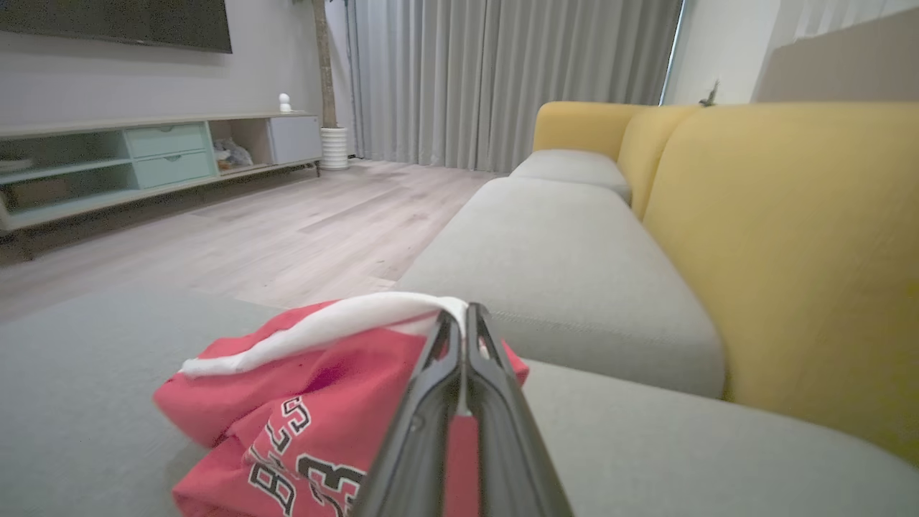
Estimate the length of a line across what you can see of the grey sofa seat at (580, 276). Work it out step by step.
True size: about 51.5 cm
Edges: (430, 244), (698, 302)
Apparent size = sqrt((698 - 430)^2 + (302 - 244)^2) = 274 px
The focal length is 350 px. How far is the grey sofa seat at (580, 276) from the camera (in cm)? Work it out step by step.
Depth = focal length * true size / apparent size = 350 * 51.5 / 274 = 65.8 cm
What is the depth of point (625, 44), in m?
2.875
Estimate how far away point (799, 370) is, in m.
0.434
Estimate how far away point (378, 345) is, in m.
0.120
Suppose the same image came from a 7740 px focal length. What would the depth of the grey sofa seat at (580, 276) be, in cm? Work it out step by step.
Depth = focal length * true size / apparent size = 7740 * 51.5 / 274 = 1454.8 cm
